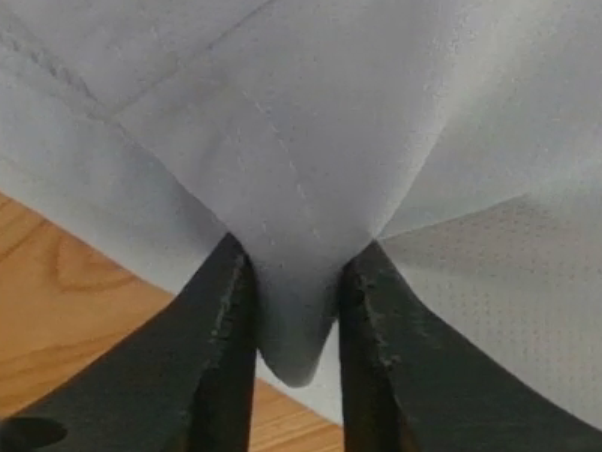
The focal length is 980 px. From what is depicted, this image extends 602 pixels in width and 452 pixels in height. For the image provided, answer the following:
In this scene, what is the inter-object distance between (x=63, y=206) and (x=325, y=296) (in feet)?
0.13

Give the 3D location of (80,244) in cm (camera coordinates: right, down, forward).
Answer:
(-3.5, 0.3, 15.5)

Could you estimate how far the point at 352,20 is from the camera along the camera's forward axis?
0.390 feet

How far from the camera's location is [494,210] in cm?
13.8

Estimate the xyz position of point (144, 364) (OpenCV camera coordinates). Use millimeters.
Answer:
(-14, 13, 92)

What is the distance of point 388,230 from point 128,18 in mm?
47

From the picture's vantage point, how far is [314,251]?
0.443 ft

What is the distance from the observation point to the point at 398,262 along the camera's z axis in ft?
0.48

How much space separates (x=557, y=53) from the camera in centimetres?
12.1

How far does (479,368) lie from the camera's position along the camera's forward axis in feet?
0.30

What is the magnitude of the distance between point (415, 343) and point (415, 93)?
0.04m

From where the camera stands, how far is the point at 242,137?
0.426 feet

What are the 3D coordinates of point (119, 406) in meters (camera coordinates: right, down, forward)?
(-0.015, 0.015, 0.082)

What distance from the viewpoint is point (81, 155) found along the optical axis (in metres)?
0.13

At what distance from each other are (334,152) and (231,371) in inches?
1.71

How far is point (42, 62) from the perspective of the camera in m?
0.12

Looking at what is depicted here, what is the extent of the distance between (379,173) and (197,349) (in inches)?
1.74

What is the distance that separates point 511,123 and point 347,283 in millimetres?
31
